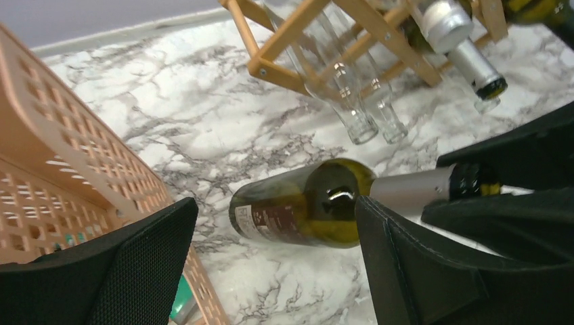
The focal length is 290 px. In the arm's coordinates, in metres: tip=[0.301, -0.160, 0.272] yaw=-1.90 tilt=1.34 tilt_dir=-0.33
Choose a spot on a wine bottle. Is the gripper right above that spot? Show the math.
Wine bottle: at (304, 210)
Where the gripper would land: (275, 269)
Gap right in the picture ~ 0.021 m
Gap up in the picture ~ 0.019 m
Picture right, in the arm's axes = (cos(yaw), sin(yaw)) = (cos(-1.90), sin(-1.90)) = (-0.323, -0.946)
Picture up, in the arm's axes = (-sin(yaw), cos(yaw)) = (0.946, -0.323)
Move = gap right * picture right + gap up * picture up = 0.021 * (-0.323, -0.946) + 0.019 * (0.946, -0.323) = (0.011, -0.026) m
Target = tip + move = (0.301, -0.160) + (0.011, -0.026) = (0.312, -0.186) m
Distance to move = sqrt(0.011**2 + (-0.026)**2) = 0.028 m
Lined up (within 0.02 m)? 0.028 >= 0.02, so no
